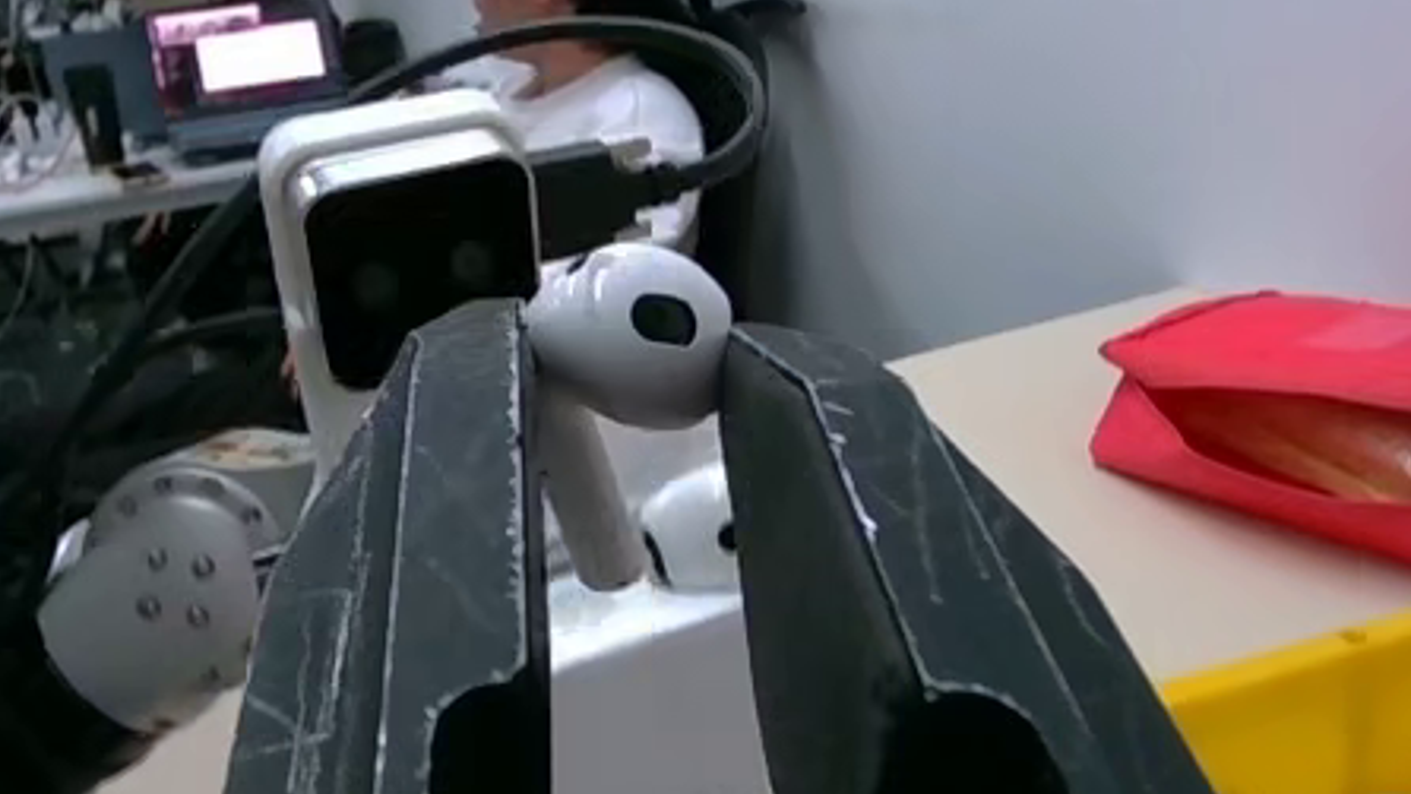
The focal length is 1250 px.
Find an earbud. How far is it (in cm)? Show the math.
Location: (631, 324)
Edges: (611, 420), (640, 245)
Apparent span = √((640 − 611)² + (420 − 245)²) = 177 px
Real span ≈ 1.4 cm
Distance = focal length × real span / apparent span = 1250 × 1.4 / 177 = 9.9 cm
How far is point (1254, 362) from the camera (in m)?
0.633
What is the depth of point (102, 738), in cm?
31.0
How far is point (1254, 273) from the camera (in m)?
0.872
